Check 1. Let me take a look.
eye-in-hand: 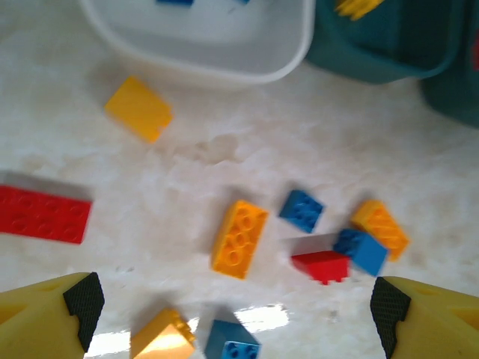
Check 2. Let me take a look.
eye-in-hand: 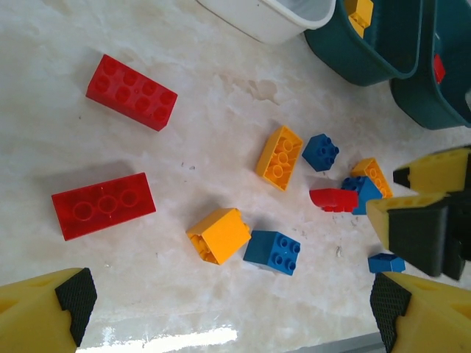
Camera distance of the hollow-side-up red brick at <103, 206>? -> Its depth is about 0.202 metres.
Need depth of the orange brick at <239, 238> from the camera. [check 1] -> 0.258 metres or so.
